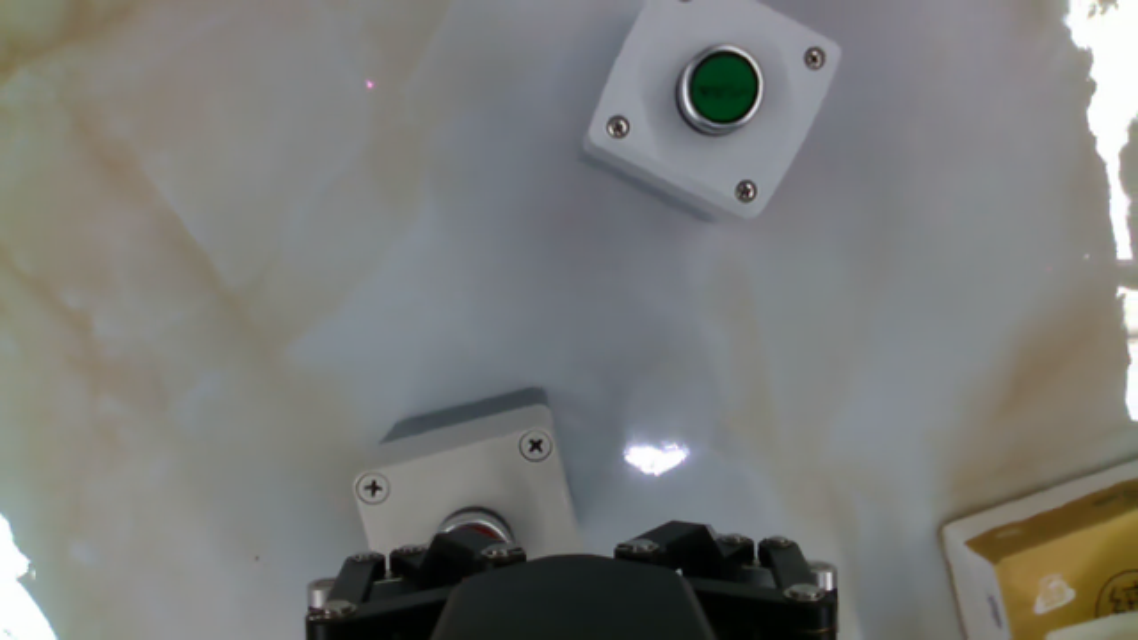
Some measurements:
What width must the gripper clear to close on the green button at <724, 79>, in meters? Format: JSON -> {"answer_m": 0.024}
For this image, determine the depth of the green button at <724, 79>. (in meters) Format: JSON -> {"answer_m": 0.278}
